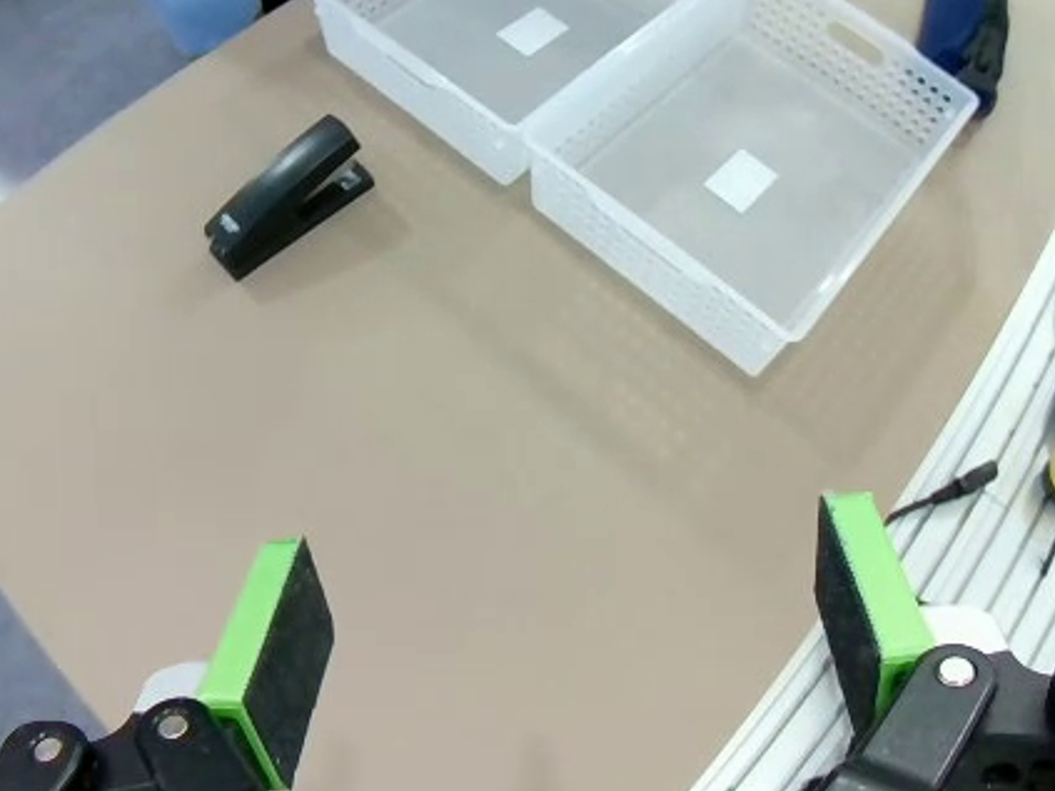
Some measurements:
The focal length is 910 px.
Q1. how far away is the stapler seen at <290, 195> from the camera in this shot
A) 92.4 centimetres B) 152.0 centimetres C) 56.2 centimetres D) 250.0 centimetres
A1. C

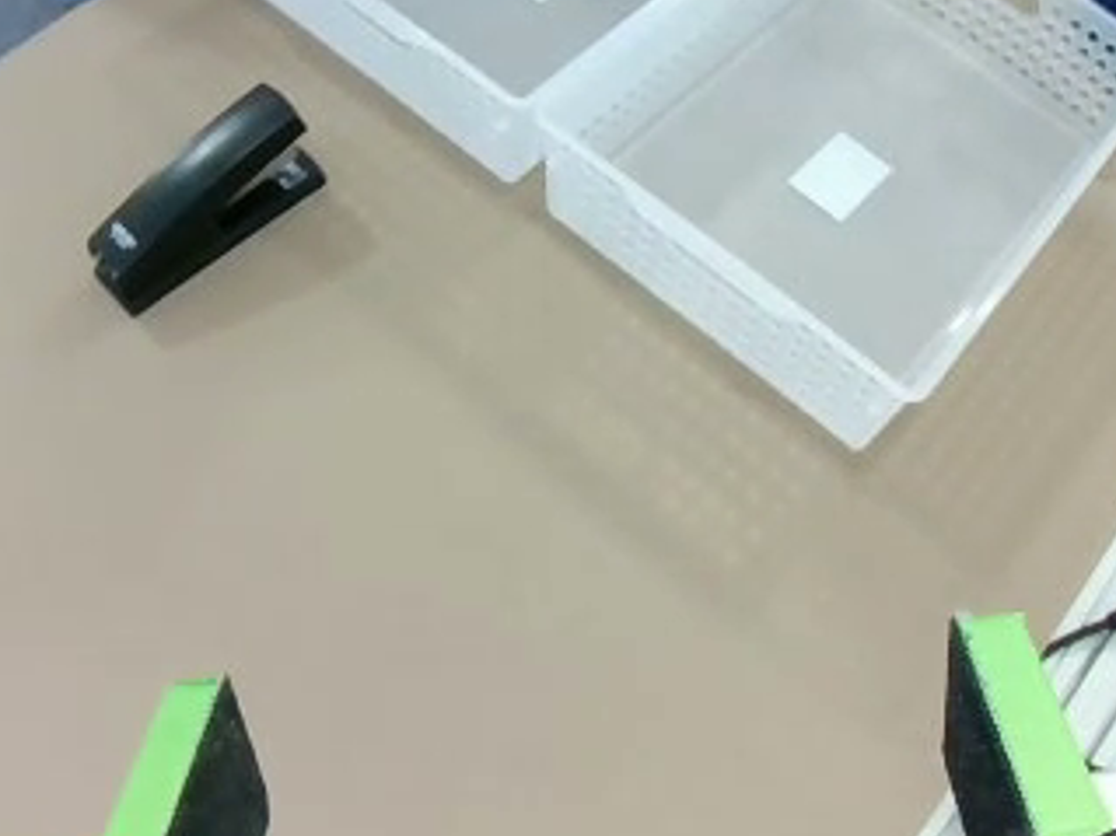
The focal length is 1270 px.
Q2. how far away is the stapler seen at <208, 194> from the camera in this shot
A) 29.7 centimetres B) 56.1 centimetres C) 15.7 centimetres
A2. B

